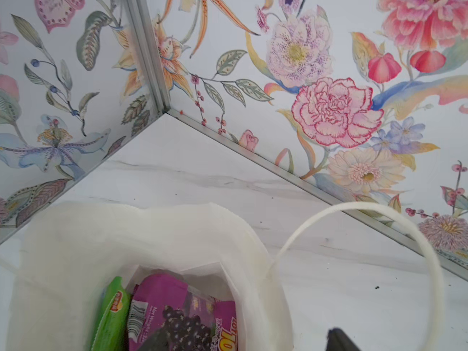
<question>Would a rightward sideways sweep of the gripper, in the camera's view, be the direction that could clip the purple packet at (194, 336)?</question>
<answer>no</answer>
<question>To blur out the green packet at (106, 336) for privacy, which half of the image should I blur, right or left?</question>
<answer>left</answer>
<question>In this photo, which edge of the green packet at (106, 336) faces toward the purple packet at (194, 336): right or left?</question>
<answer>right</answer>
